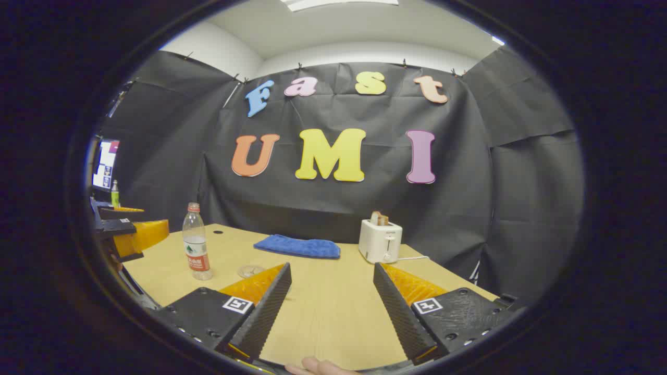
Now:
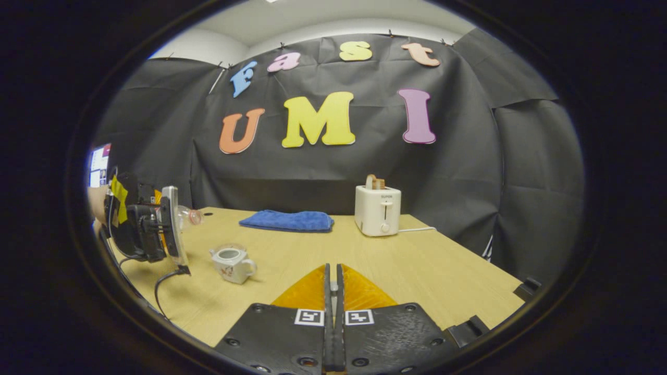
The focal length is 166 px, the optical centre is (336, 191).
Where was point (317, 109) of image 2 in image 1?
[331, 144]
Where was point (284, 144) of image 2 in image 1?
[298, 174]
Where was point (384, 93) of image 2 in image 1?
[393, 132]
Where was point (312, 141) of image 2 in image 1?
[325, 176]
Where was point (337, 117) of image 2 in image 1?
[349, 155]
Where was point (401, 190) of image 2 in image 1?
[402, 227]
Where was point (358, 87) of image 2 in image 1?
[370, 124]
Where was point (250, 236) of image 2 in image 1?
[267, 259]
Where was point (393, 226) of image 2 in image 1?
[393, 256]
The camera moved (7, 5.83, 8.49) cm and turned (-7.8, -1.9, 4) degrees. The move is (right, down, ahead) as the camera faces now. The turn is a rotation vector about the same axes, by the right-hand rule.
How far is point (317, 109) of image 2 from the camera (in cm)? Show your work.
Same point in image 1: (331, 144)
Lens distortion: too large to triangulate
Depth by eye ≈ 73.3 cm
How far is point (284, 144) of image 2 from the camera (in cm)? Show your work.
Same point in image 1: (298, 174)
Lens distortion: too large to triangulate
Depth by eye ≈ 77.1 cm
